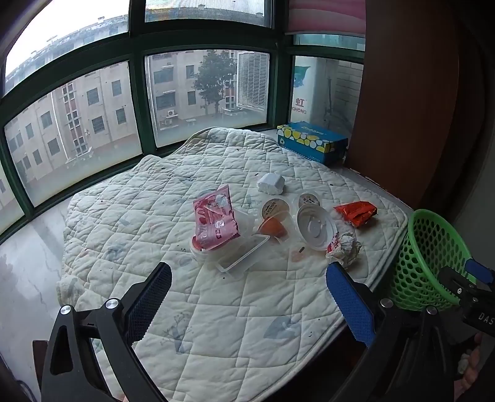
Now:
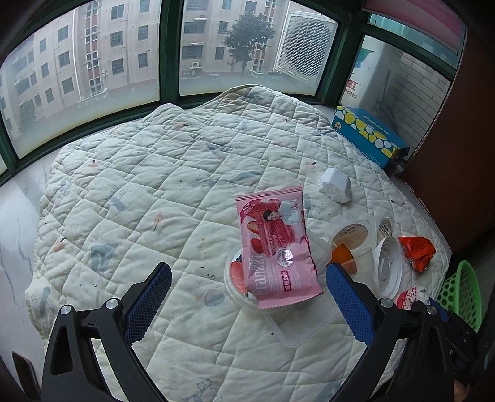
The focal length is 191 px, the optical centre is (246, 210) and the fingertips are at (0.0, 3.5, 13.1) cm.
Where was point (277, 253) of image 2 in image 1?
[215, 222]
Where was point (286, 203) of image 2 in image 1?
[219, 195]
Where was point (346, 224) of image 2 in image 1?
[266, 201]
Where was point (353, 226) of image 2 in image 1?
[272, 201]
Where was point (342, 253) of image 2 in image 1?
[271, 223]
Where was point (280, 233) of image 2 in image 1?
[217, 212]
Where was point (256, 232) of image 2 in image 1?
[203, 214]
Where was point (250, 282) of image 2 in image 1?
[198, 238]
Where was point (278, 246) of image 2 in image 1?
[216, 219]
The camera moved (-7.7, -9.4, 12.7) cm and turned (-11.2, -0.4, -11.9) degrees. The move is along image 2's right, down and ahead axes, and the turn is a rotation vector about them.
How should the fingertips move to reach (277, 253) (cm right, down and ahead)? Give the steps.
Same point in image 1: (215, 222)
Lens distortion: small
With the camera's turn undone = (215, 222) rotated by (11.2, 0.4, 11.9) degrees = (218, 178)
Shift in y = 178 - 253 = -75 px
Pixels from centre = 178 - 210 = -32 px
Depth = (focal length * move down - pixels from centre * move ahead) / shift = (191 * (-9.4) - (-32) * 12.7) / (-75) = (-1795.4 - (-406.4)) / (-75) = -1389 / (-75) = 18.5 cm
Right of the camera ~ 3.1 cm
Down from the camera ~ 4.3 cm
Offset = (right, down, depth) - fingertips = (3.1, 4.3, 18.5) - (0.0, 3.5, 13.1) = (3.1, 0.8, 5.4) cm
If I closed now, would that point be between the fingertips? no
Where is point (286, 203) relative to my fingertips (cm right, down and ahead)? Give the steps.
Same point in image 1: (219, 195)
Lens distortion: small
With the camera's turn undone = (219, 195) rotated by (11.2, 0.4, 11.9) degrees = (227, 151)
Shift in x = 227 - 286 = -59 px
Pixels from centre = 227 - 246 = -19 px
Depth = (focal length * move right - pixels from centre * move ahead) / shift = (191 * (-7.7) - (-19) * 12.7) / (-59) = (-1470.7 - (-241.3)) / (-59) = -1229.4 / (-59) = 20.8 cm
Right of the camera = (x - centre x) * depth / focal length = (286 - 246) * 20.8 / 191 = 4.4 cm
Down from the camera = (y - centre y) * depth / focal length = (203 - 210) * 20.8 / 191 = -0.8 cm
Offset = (right, down, depth) - fingertips = (4.4, -0.8, 20.8) - (0.0, 3.5, 13.1) = (4.4, -4.3, 7.7) cm
If I closed now, would that point be between the fingertips? no
